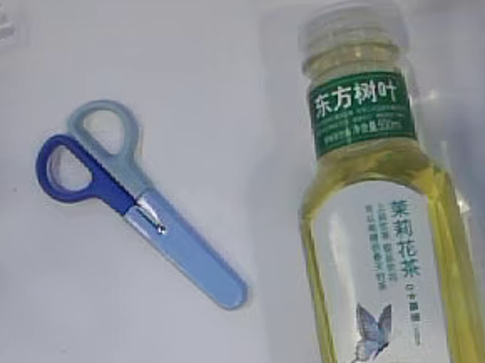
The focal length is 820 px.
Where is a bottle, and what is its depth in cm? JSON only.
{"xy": [393, 333], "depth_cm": 28.6}
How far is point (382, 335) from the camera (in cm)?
28.7
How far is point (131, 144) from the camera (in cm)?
38.5
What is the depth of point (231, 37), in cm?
38.2
